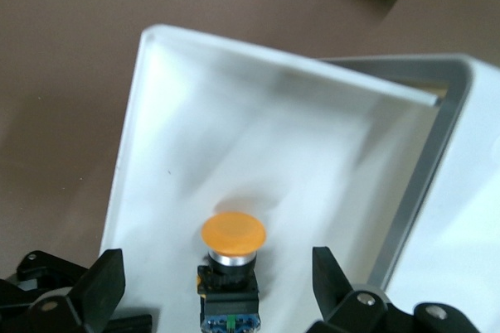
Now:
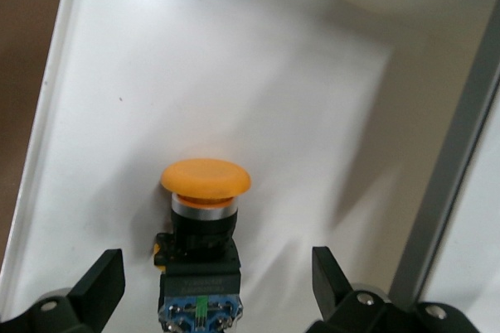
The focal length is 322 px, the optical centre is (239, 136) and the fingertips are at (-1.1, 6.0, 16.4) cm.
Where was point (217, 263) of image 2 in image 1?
[242, 293]
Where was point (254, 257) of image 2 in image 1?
[270, 281]
